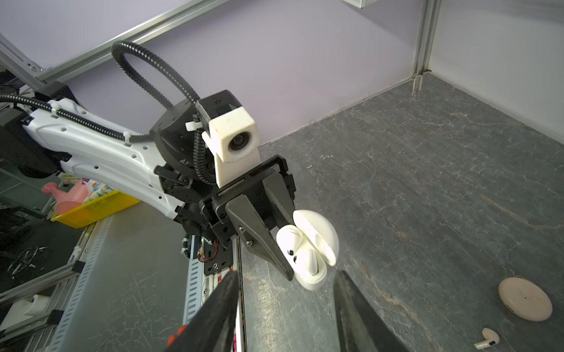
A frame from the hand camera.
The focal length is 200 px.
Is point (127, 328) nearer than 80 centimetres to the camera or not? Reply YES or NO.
YES
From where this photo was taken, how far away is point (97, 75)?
Roughly 49.5 centimetres
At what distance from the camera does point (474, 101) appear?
Roughly 52.3 centimetres
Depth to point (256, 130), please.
Roughly 15.5 centimetres
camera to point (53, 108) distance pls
Roughly 27.7 centimetres
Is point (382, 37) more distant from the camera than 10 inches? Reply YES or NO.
YES
